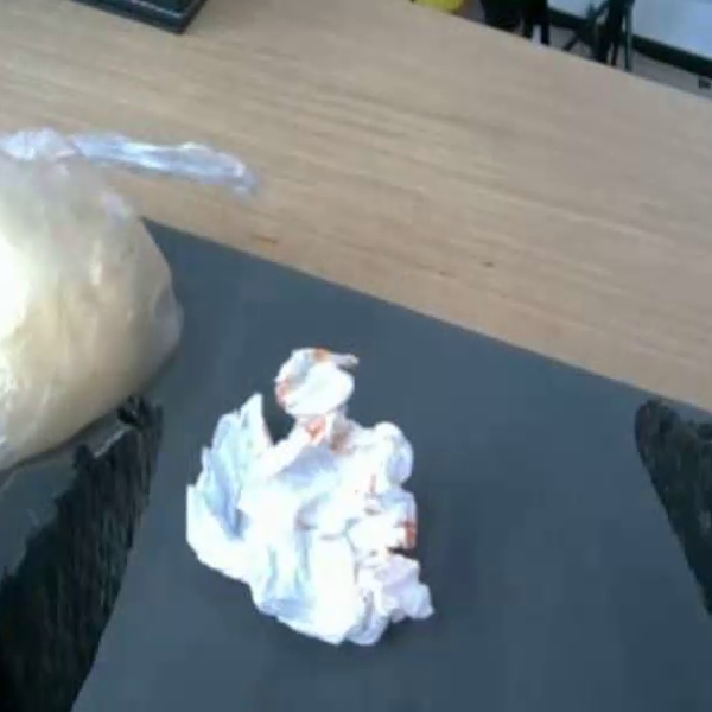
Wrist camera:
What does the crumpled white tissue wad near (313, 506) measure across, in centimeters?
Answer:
Around 6.7 centimeters.
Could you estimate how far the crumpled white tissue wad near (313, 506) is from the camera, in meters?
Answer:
Around 0.171 meters.
